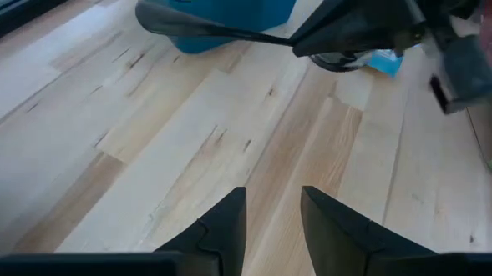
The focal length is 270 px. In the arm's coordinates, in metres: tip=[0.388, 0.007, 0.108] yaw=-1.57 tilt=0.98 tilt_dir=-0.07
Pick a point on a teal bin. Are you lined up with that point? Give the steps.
Teal bin: pixel (252, 15)
Where the gripper would land, going straight down: (251, 268)
Gap right in the image ≈ -0.005 m
Gap up in the image ≈ 0.281 m
Image right, in the arm's axes = (cos(yaw), sin(yaw)) = (cos(-1.57), sin(-1.57)) = (0.001, -1.000)
Image up, in the arm's axes = (-sin(yaw), cos(yaw)) = (1.000, 0.001)
Move = gap right * image right + gap up * image up = -0.005 * (0.001, -1.000) + 0.281 * (1.000, 0.001) = (0.281, 0.005) m
Goal = tip + move = (0.388, 0.007) + (0.281, 0.005) = (0.669, 0.012) m
Length of the move = sqrt(0.281^2 + 0.005^2) = 0.281 m
Lined up (within 0.02 m)? 0.281 >= 0.02, so no
